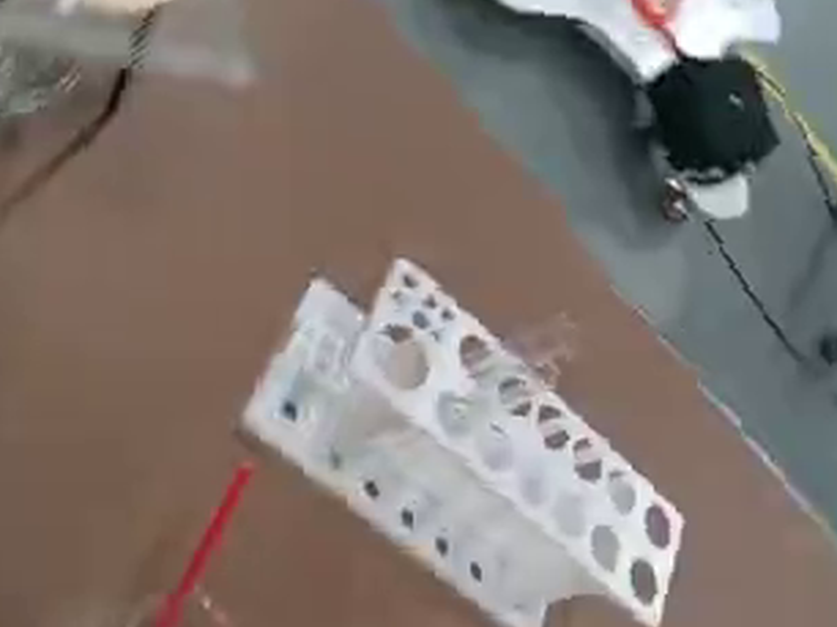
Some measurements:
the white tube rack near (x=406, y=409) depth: 47.4 centimetres
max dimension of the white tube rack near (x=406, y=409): 24.4 centimetres
